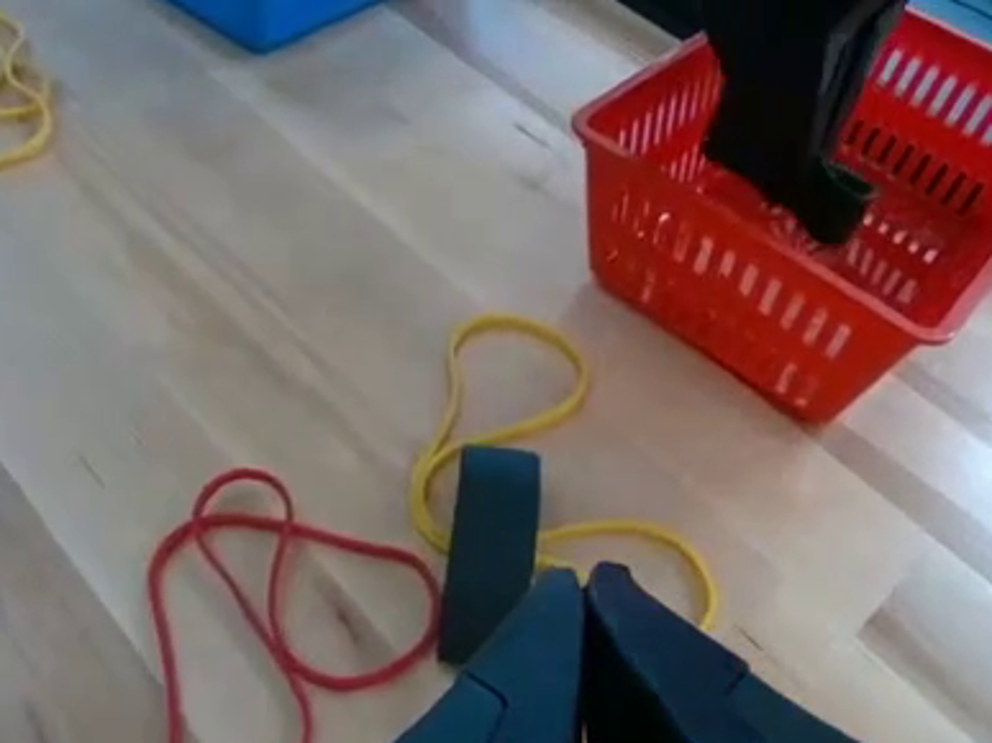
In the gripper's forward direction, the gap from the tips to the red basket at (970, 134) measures 0.217 m.
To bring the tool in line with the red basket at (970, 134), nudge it right.
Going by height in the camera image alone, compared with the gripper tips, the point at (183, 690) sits lower.
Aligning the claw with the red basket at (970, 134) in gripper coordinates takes 0.151 m to the right and 0.061 m up.
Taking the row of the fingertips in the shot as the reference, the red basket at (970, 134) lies above it.
